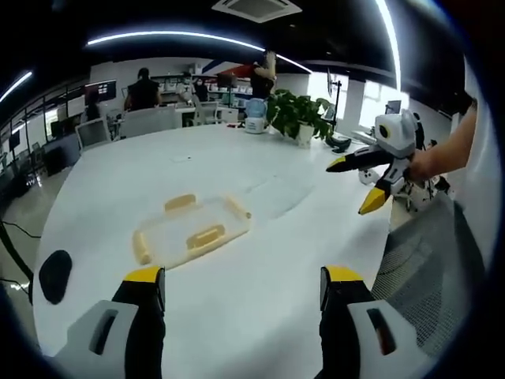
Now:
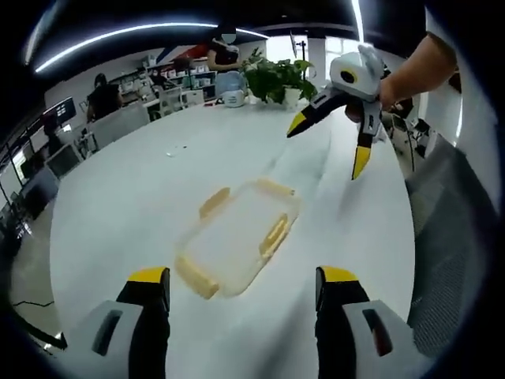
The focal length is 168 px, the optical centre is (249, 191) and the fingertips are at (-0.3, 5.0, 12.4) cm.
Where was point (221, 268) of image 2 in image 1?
[159, 249]
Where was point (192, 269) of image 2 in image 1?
[140, 241]
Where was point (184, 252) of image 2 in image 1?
[144, 230]
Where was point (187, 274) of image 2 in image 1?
[136, 243]
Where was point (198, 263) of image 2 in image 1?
[147, 240]
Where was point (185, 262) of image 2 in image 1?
[138, 235]
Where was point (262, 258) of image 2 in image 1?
[189, 251]
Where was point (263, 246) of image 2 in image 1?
[190, 242]
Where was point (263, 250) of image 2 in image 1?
[190, 245]
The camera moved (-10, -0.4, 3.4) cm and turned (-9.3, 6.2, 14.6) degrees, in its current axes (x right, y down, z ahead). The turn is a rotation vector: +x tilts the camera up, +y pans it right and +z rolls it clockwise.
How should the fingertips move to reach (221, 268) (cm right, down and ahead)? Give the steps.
Match in image 1: (159, 249)
Lens distortion: too large to triangulate
Depth by eye ≈ 18.1 cm
Right of the camera ≈ -3.4 cm
Down from the camera ≈ 9.2 cm
From the fingertips = (right, down, depth) - fingertips = (-3.4, 9.2, 18.1) - (-0.3, 5.0, 12.4) = (-3.1, 4.2, 5.7) cm
Between the fingers? no
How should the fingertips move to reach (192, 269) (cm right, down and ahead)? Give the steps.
Match in image 1: (140, 241)
Lens distortion: too large to triangulate
Depth by eye ≈ 16.8 cm
Right of the camera ≈ -6.5 cm
Down from the camera ≈ 9.0 cm
From the fingertips = (right, down, depth) - fingertips = (-6.5, 9.0, 16.8) - (-0.3, 5.0, 12.4) = (-6.2, 4.0, 4.4) cm
Between the fingers? no
